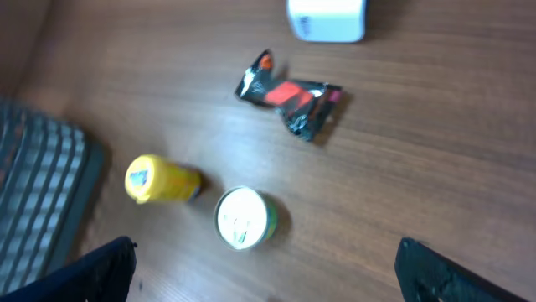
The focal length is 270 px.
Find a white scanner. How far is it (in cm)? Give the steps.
Position in the image: (327, 20)
Opposite edges: (290, 21), (363, 21)
Apparent size = 363 - 290 = 73 px
Physical size ≈ 9.1 cm
Distance = focal length · physical size / apparent size = 270 · 9.1 / 73 = 33.7 cm
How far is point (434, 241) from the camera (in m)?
0.275
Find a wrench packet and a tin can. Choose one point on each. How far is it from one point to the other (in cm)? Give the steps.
Wrench packet: pixel (304, 100), depth ≈ 34.9 cm
Tin can: pixel (244, 213), depth ≈ 33.4 cm
Difference in the image plane ≈ 16.0 cm
Depth difference = 34.9 - 33.4 = 1.5 cm
Distance = √(difference in the image plane² + depth difference²) = √(16.0² + 1.5²) = 16.1 cm
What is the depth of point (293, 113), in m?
0.352
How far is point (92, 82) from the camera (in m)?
0.578
